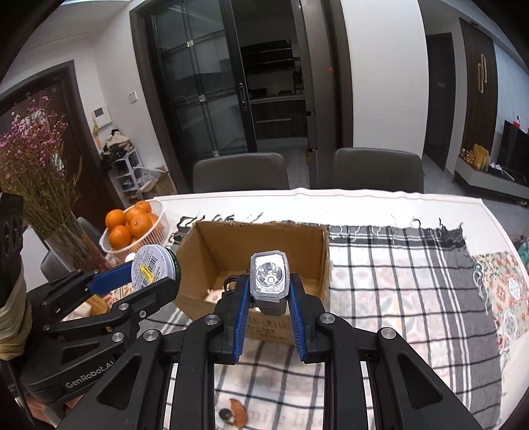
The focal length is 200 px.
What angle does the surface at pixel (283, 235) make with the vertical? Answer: 3°
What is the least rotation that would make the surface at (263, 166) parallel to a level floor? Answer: 66°
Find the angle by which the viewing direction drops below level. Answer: 39°
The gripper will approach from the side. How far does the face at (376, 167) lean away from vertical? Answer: 33°
